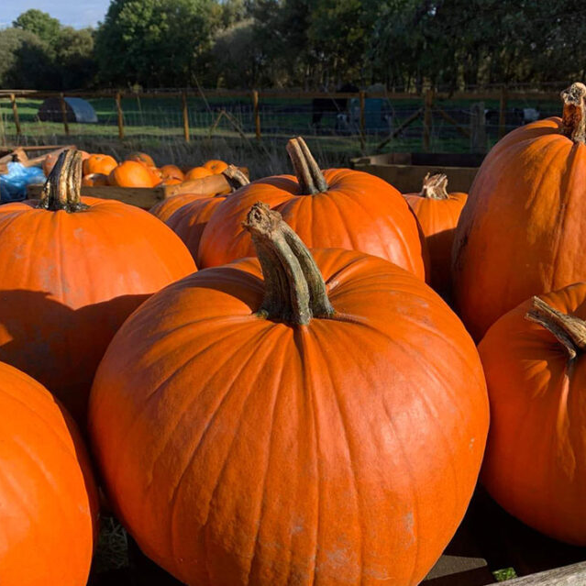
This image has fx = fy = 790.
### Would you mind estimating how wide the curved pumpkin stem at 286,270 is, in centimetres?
Somewhere near 4.9 centimetres.

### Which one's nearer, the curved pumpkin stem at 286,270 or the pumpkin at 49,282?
The curved pumpkin stem is closer.

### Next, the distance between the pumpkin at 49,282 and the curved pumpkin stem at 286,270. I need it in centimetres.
30.7 centimetres or so.

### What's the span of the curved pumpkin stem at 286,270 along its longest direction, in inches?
It comes to about 4.7 inches.

